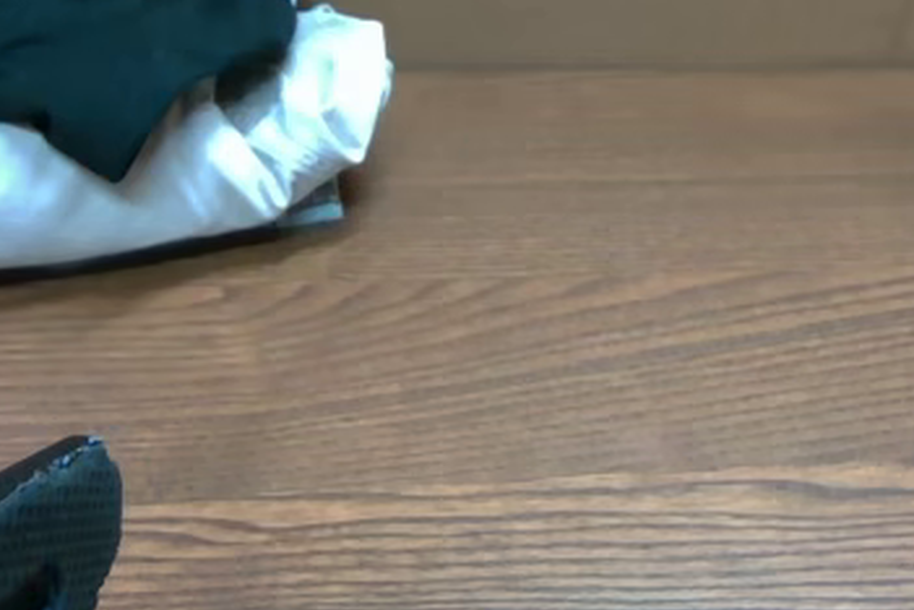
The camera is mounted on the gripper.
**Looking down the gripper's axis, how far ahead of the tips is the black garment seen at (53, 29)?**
Roughly 30.6cm

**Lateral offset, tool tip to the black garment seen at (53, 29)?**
21.8cm left

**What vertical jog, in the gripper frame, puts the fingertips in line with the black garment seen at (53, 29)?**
3.2cm down

